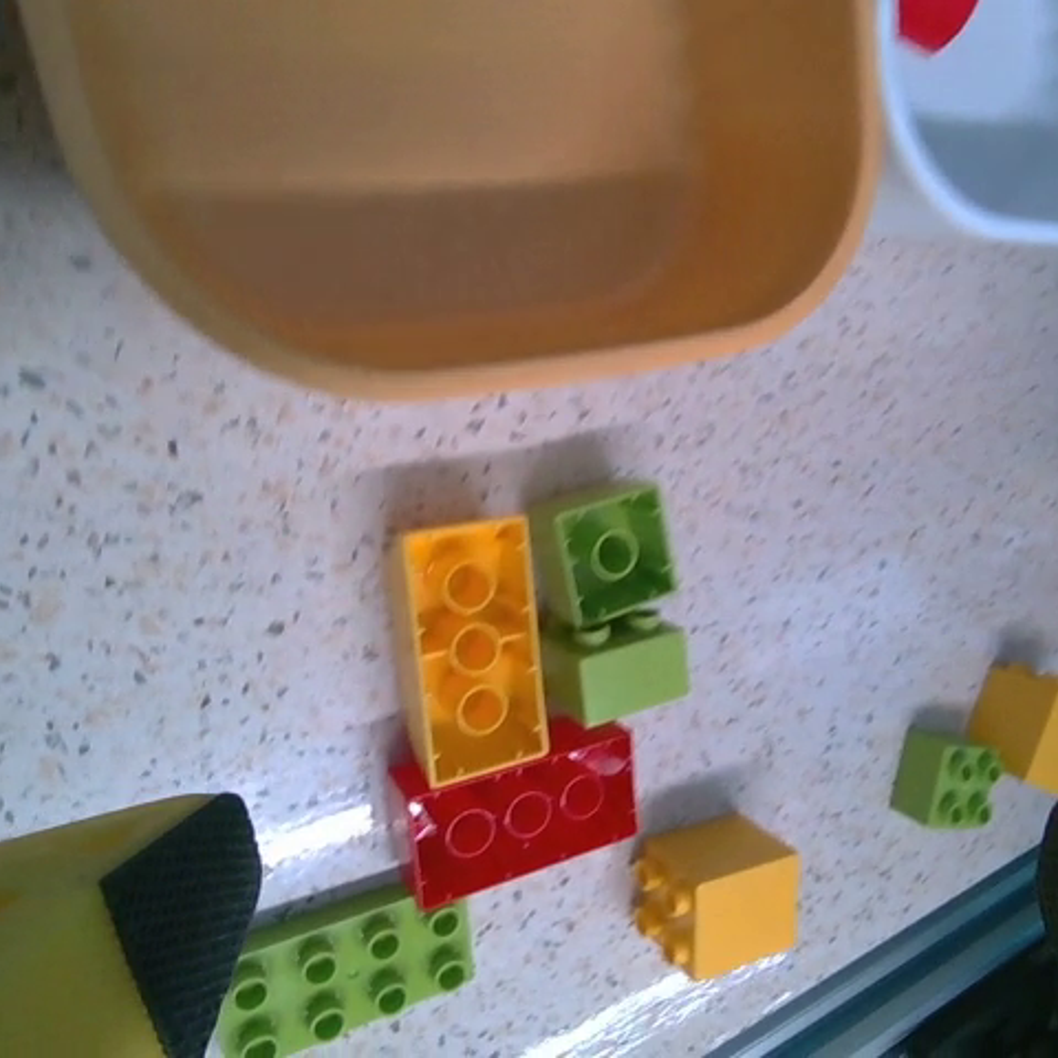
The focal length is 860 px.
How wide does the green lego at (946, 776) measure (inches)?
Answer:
1.4 in
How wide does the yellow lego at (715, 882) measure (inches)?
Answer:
2.0 in
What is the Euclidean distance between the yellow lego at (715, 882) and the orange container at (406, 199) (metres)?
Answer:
0.203 m
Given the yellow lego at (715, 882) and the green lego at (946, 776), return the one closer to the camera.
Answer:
the yellow lego
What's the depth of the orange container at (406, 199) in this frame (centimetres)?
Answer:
20.7 cm
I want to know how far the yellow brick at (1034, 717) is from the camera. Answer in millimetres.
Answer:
327 mm
